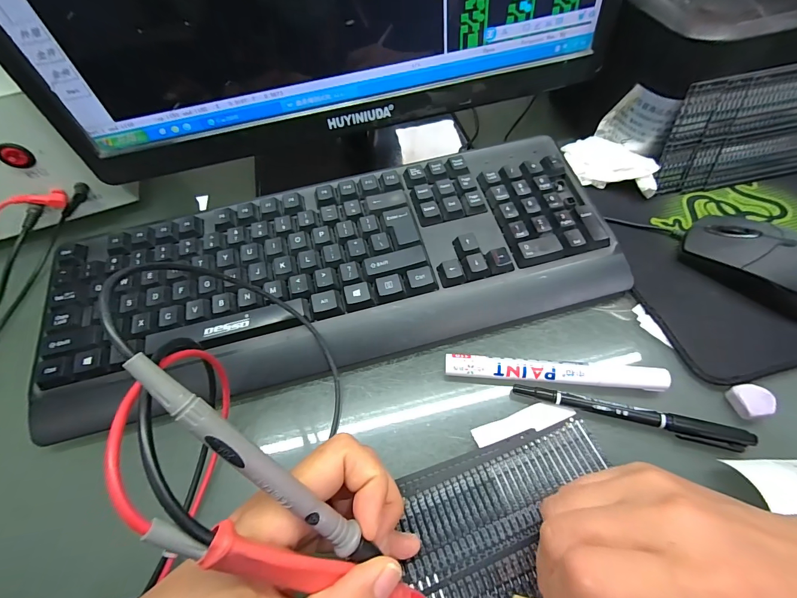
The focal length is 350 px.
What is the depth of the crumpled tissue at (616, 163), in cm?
32.5
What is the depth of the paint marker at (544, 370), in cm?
23.8
